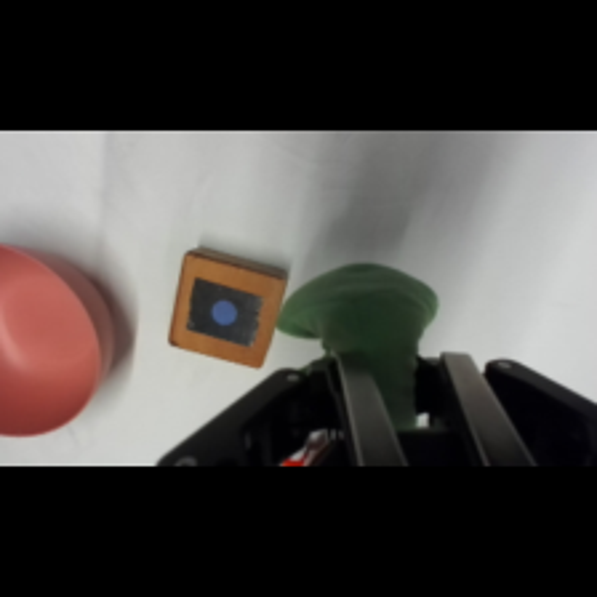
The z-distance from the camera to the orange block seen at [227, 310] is 28 cm.
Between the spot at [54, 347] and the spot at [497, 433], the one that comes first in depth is the spot at [497, 433].
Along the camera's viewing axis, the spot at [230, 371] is 33 cm out.
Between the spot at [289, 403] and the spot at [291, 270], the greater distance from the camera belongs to the spot at [291, 270].
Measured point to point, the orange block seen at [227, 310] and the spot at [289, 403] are 19 cm apart.
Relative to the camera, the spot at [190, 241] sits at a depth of 30 cm.
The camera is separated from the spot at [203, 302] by 28 cm.
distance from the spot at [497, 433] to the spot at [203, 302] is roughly 24 cm
